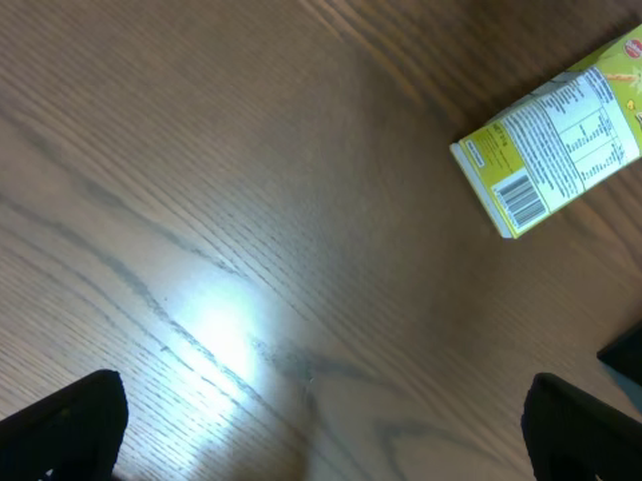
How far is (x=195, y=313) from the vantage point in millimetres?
338

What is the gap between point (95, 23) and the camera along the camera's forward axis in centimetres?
31.1

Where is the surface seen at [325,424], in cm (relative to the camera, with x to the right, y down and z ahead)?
(0.4, 14.8, 34.9)

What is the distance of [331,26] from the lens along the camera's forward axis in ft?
1.02

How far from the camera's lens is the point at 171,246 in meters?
0.33

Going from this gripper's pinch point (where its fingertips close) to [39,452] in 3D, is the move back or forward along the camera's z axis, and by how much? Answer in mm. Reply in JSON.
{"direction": "back", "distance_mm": 27}

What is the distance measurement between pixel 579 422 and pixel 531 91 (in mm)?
301

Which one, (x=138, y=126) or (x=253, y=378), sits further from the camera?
(x=253, y=378)

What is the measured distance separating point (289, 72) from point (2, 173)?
22.9cm

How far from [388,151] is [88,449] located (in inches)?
10.99

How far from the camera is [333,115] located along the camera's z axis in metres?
0.32

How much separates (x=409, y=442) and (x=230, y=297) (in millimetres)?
187

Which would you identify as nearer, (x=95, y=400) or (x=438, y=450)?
(x=95, y=400)

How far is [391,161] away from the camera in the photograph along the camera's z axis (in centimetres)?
32.3

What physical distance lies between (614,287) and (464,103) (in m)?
0.19

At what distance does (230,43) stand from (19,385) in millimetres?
315

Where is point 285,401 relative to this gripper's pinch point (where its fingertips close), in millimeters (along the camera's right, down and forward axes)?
(-27, 95, 251)

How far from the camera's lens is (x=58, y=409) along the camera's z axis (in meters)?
0.07

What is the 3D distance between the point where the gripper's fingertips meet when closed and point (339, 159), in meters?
0.25

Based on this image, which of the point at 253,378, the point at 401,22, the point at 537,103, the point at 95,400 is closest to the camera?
the point at 95,400

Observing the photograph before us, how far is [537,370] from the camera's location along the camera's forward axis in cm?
34.4

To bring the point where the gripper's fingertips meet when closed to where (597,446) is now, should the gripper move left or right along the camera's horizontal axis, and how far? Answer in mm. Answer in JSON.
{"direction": "right", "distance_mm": 46}

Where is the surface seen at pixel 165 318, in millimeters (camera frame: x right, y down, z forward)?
(-121, 61, 338)

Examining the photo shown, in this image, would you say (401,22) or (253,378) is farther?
(253,378)

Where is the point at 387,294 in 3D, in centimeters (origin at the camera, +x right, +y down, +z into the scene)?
(5.1, 4.2, 33.6)

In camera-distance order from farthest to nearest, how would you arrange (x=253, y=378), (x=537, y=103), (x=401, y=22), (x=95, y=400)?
(x=253, y=378) → (x=401, y=22) → (x=537, y=103) → (x=95, y=400)

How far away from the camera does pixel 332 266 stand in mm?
333
